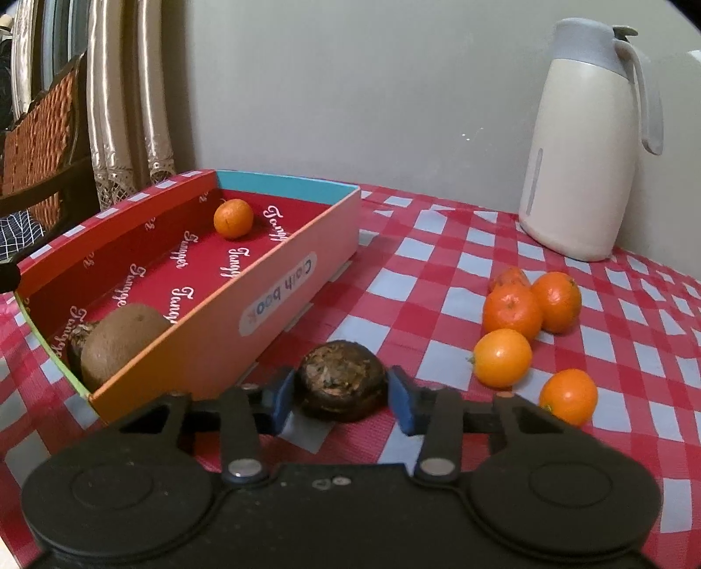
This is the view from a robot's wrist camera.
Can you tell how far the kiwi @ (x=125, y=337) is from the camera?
Roughly 12.2 cm.
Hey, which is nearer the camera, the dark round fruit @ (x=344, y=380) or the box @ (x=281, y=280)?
The nearer one is the dark round fruit.
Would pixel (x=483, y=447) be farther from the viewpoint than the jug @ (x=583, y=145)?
No
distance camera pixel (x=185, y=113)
Maybe 55.8 cm.
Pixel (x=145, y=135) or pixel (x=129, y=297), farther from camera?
Pixel (x=145, y=135) is farther.
